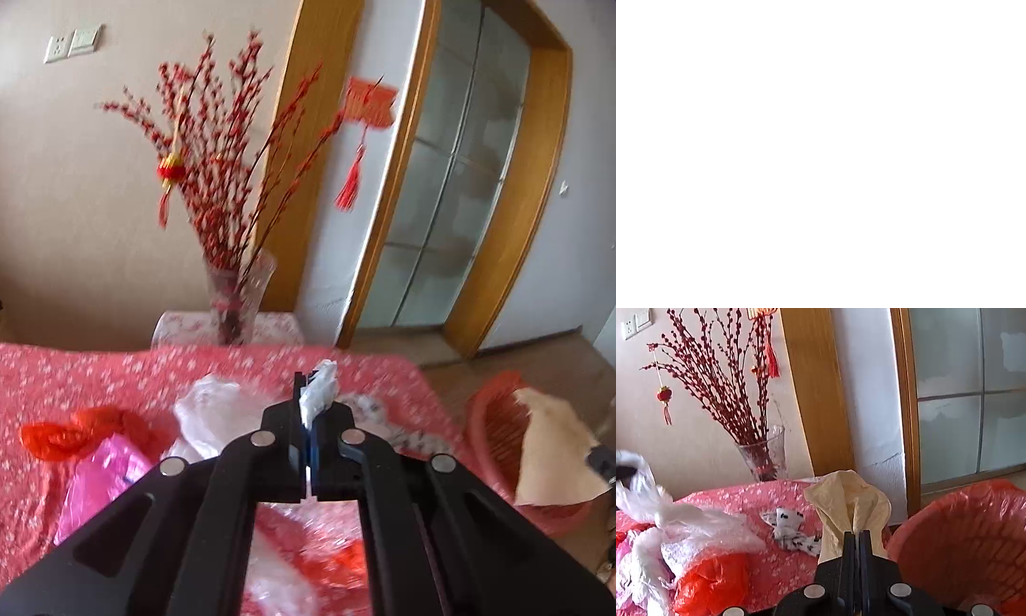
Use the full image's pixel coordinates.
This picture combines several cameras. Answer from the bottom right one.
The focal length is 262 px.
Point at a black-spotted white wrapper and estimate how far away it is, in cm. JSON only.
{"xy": [790, 533], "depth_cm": 32.0}
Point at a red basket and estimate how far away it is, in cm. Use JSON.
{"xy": [1006, 558], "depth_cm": 36.1}
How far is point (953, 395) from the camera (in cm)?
123.9
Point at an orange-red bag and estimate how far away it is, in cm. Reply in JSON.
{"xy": [714, 588], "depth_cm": 21.1}
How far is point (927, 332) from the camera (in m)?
1.069
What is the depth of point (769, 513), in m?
0.366
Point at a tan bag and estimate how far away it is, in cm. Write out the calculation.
Pixel: (853, 508)
Endpoints: (819, 517), (890, 512)
Size in pixels = sqrt((890 - 819)**2 + (517 - 512)**2) = 71 px
True size ~ 3.9 cm
Depth = focal length * true size / size in pixels = 262 * 3.9 / 71 = 14.4 cm
